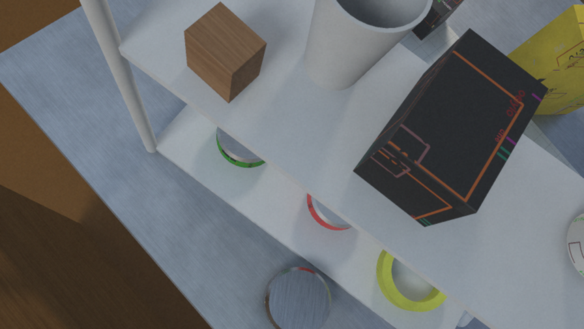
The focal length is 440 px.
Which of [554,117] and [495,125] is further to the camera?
[554,117]

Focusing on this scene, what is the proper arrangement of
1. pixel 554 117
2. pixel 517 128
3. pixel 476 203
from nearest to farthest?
pixel 476 203, pixel 517 128, pixel 554 117

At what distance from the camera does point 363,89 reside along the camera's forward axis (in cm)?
36.8

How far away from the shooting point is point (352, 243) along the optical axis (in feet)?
1.97

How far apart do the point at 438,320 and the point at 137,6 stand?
24.48 inches

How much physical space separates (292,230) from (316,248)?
0.132 feet

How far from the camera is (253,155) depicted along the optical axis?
22.46 inches

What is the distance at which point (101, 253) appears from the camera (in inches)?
53.08

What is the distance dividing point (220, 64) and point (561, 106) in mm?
628

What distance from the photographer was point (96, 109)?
59.5 centimetres

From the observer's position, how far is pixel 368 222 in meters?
0.34

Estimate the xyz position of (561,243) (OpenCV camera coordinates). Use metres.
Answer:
(0.225, 0.066, 0.364)

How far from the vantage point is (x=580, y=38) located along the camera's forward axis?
517 mm

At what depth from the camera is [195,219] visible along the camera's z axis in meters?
0.58

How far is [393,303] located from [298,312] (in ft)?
0.44

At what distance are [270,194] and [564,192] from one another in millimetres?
345

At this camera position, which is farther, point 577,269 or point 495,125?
point 577,269

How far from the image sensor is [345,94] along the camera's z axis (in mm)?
363

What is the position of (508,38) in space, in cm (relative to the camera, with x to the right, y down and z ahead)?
(37.9, -22.1, 76.2)

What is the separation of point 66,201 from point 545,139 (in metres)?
1.39

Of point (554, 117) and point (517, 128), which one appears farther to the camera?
point (554, 117)

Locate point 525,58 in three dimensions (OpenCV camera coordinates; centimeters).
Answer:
(32.5, -14.8, 60.7)

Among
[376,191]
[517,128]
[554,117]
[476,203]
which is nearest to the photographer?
[476,203]
